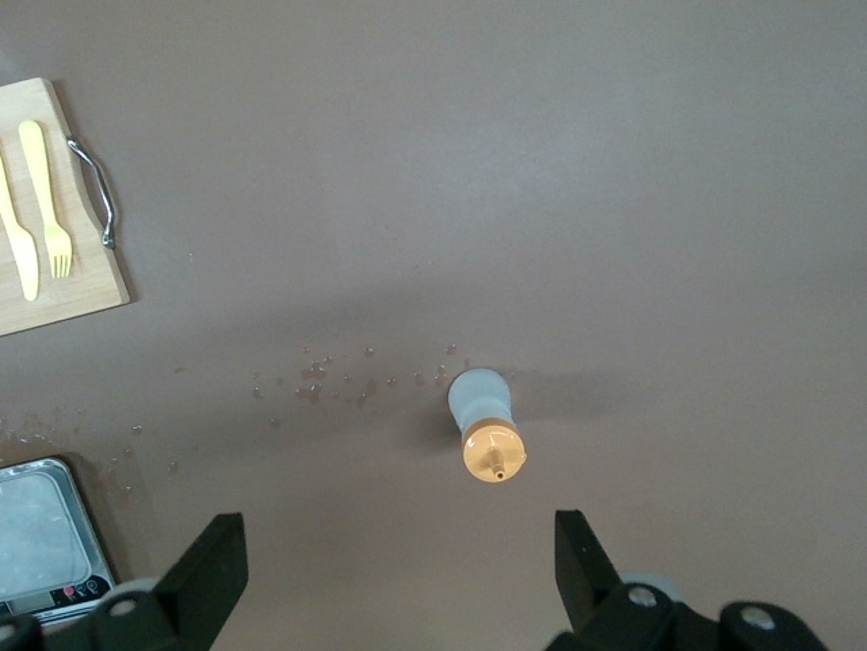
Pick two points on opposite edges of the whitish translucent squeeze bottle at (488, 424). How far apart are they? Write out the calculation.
True size: about 4.7 cm
Edges: (460, 432), (511, 418)
Size in the image = sqrt((511 - 460)^2 + (432 - 418)^2) = 53 px
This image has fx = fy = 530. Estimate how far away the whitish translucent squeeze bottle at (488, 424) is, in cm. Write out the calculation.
Distance = focal length * true size / size in the image = 530 * 4.7 / 53 = 47.0 cm
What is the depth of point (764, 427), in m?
0.616
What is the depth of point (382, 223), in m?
0.570
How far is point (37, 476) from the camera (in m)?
0.586
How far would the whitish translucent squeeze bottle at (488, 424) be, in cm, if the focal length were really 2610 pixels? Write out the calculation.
Distance = focal length * true size / size in the image = 2610 * 4.7 / 53 = 231.5 cm
